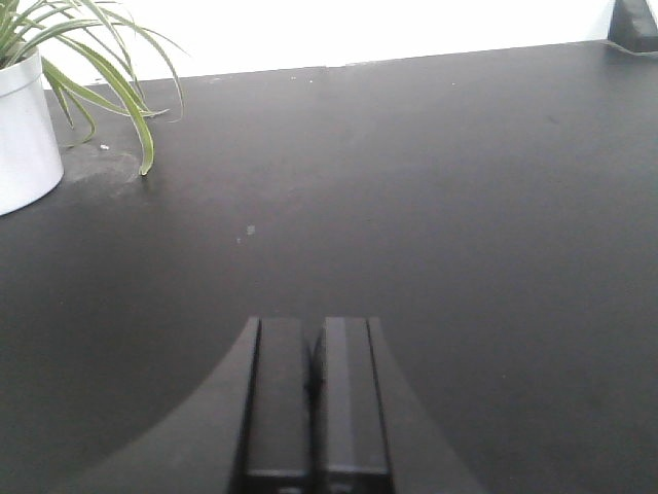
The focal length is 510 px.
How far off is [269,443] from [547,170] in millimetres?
454

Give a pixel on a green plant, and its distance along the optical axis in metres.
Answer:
[17, 47], 0.483 metres

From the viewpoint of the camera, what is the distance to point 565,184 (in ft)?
1.459

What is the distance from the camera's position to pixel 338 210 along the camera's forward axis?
44.5 centimetres

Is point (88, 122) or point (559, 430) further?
point (88, 122)

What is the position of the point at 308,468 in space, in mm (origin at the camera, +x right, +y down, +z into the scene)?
(-1, 37, 77)

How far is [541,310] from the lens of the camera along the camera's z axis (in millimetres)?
319

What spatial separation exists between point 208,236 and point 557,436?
0.293m

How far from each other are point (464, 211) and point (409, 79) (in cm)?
36.3

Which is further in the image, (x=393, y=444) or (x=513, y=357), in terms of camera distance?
(x=513, y=357)

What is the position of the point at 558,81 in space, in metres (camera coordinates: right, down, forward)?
(0.316, -0.187, 0.670)

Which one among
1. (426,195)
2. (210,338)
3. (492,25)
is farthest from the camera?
(492,25)

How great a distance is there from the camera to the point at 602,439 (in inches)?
9.47

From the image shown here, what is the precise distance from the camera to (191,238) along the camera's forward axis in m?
0.429

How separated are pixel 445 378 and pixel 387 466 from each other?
22.0 cm

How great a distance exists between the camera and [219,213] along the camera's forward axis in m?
0.459

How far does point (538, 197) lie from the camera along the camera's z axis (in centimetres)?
43.2

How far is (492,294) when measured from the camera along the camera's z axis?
1.096ft
